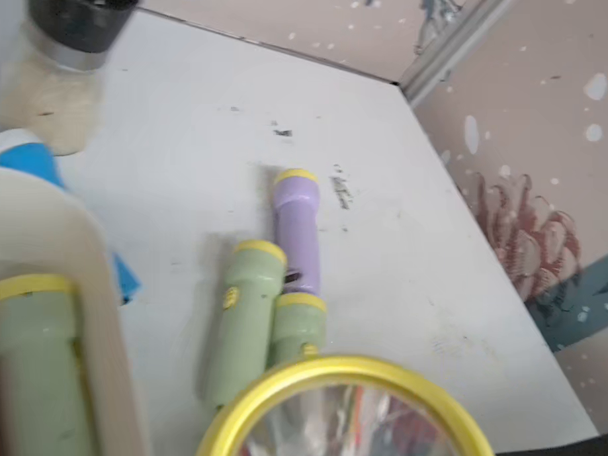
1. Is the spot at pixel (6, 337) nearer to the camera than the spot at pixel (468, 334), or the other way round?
spot at pixel (6, 337)
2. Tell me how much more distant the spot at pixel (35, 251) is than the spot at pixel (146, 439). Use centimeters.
7.0
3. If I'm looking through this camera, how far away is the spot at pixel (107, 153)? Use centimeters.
37.4
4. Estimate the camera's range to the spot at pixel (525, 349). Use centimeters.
58.2
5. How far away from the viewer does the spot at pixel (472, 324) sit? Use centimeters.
54.4
